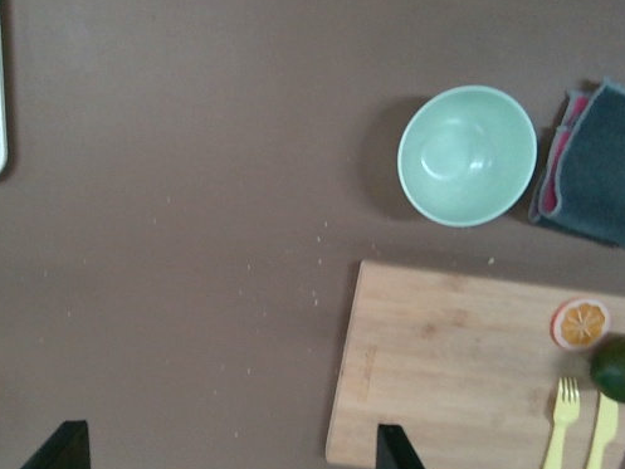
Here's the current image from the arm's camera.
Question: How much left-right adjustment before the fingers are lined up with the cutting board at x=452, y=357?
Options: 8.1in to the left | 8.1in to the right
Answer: 8.1in to the right

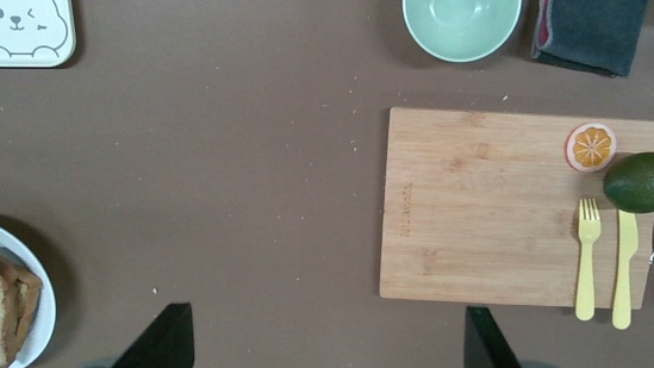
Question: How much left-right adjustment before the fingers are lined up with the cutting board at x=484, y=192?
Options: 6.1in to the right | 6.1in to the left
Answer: 6.1in to the right

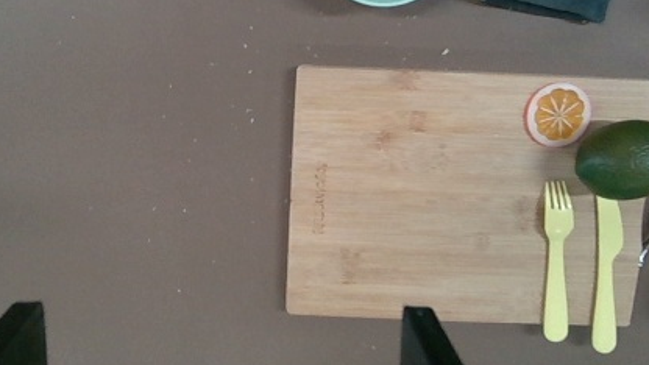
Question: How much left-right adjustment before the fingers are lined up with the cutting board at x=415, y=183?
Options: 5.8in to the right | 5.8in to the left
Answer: 5.8in to the right

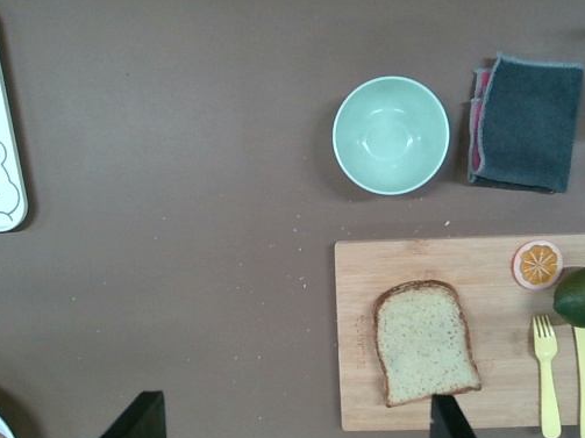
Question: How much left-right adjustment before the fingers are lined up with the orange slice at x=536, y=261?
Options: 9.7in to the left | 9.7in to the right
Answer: 9.7in to the right

